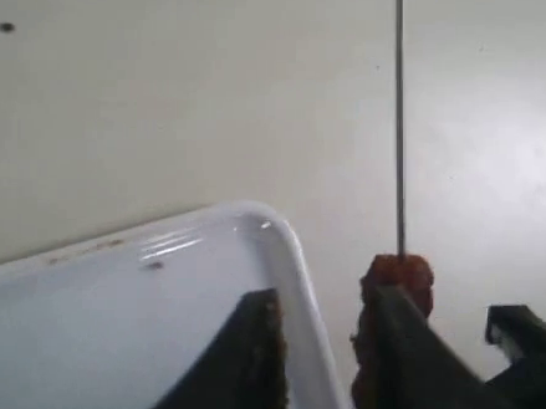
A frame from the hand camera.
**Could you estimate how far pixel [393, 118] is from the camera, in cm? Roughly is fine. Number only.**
37

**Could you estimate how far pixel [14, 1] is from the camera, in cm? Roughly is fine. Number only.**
26

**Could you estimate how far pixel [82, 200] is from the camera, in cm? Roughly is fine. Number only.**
27

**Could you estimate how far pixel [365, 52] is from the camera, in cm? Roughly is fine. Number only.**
36

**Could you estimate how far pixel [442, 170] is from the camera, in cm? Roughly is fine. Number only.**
38

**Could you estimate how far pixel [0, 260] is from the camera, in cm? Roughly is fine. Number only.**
25

